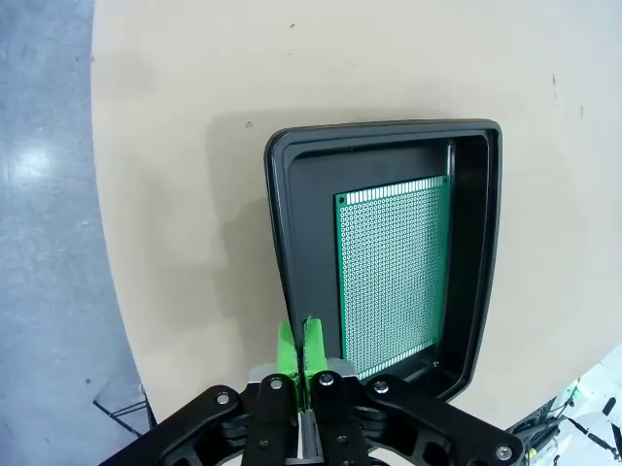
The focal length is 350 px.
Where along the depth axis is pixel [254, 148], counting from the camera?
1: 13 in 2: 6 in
2

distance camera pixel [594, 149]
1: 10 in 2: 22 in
1

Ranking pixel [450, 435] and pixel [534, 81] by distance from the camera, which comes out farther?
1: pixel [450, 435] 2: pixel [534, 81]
2

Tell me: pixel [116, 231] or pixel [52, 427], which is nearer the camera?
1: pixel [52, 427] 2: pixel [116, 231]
2

